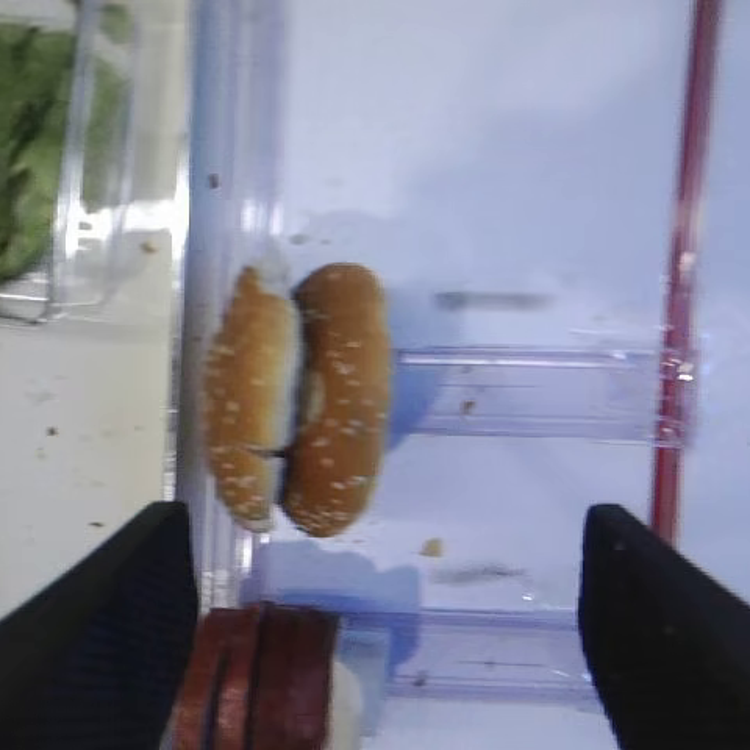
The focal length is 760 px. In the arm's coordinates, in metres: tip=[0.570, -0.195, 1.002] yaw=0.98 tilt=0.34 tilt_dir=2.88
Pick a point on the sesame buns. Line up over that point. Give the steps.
Sesame buns: at (347, 391)
Spot straight below the gripper: (437, 405)
Error right in the image ≈ -0.023 m
Error up in the image ≈ 0.015 m
Image right, in the arm's axes = (cos(yaw), sin(yaw)) = (cos(0.98), sin(0.98)) = (0.557, 0.830)
Image up, in the arm's axes = (-sin(yaw), cos(yaw)) = (-0.830, 0.557)
Move = error right × image right + error up × image up = -0.023 × (0.557, 0.830) + 0.015 × (-0.830, 0.557) = (-0.025, -0.011) m
Target = tip + move = (0.570, -0.195) + (-0.025, -0.011) = (0.545, -0.206) m
Distance to move = √((-0.025)² + (-0.011)²) = 0.027 m
Lined up before moving (within 0.02 m)? 0.027 ≥ 0.02, so no
